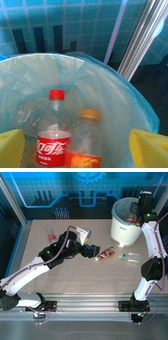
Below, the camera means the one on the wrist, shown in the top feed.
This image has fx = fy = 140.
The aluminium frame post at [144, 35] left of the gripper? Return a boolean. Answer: False
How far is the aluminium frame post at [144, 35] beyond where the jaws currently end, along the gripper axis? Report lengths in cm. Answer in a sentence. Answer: The approach-axis offset between the TCP and the aluminium frame post at [144, 35] is 30.3 cm.
